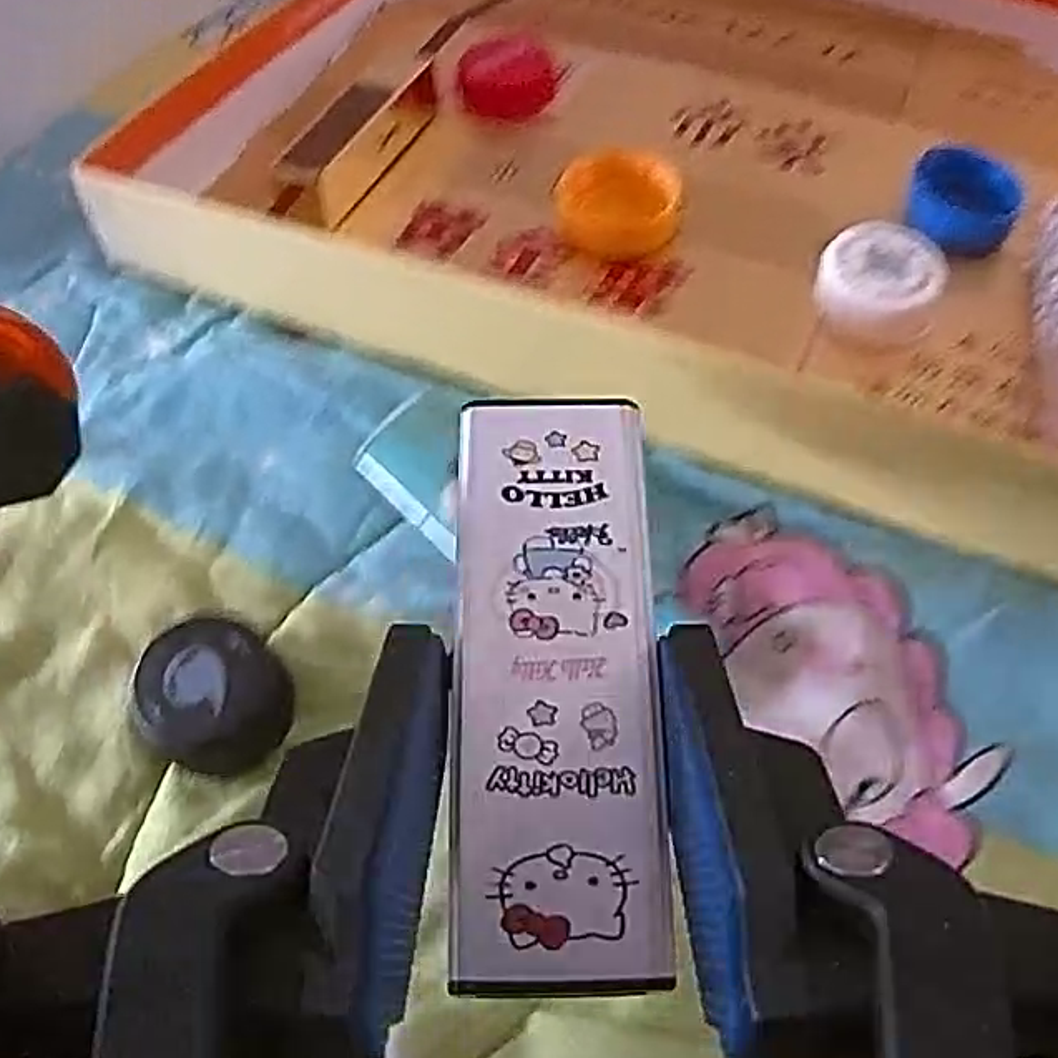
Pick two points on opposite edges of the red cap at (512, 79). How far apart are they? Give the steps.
Actual size ≈ 3.2 cm
Opposite edges: (454, 79), (562, 79)
Size in the image = 562 - 454 = 108 px
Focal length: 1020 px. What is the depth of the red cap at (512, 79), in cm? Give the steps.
Depth = focal length · actual size / size in the image = 1020 · 3.2 / 108 = 30.2 cm
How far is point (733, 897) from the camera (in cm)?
7.6
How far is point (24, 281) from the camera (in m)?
0.265
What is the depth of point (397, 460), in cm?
20.4
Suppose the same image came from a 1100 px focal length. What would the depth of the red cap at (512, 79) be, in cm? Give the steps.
Depth = focal length · actual size / size in the image = 1100 · 3.2 / 108 = 32.6 cm
